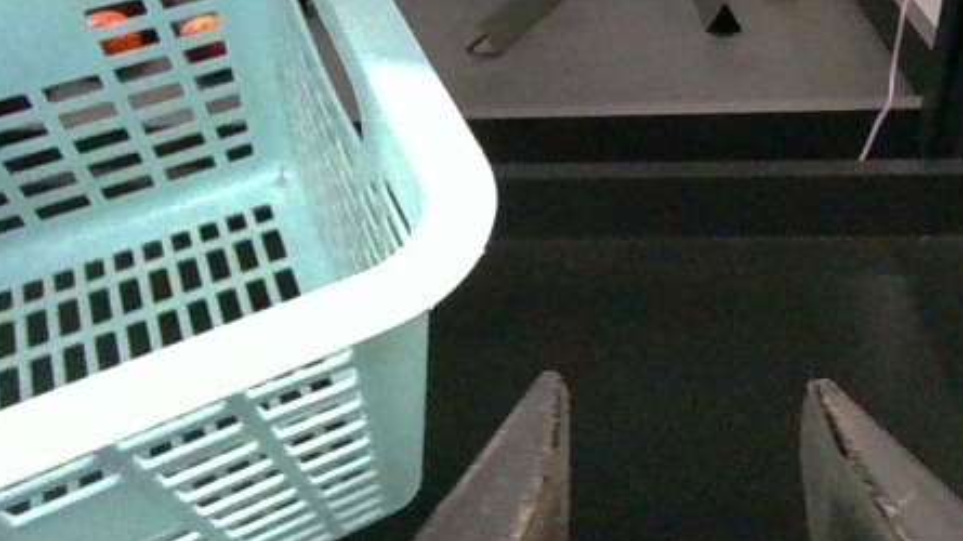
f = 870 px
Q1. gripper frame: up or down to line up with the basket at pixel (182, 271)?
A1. down

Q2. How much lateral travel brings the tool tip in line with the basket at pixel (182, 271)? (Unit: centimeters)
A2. left by 21.7 centimeters

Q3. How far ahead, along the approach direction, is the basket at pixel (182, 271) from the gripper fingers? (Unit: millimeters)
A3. 270 millimeters

